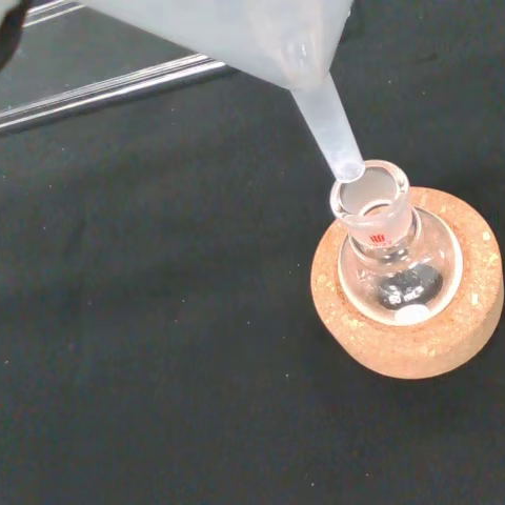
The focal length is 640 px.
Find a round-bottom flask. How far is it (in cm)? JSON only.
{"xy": [394, 263], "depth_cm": 24.0}
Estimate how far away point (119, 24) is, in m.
0.437
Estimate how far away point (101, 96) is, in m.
0.413
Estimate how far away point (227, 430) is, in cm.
29.1
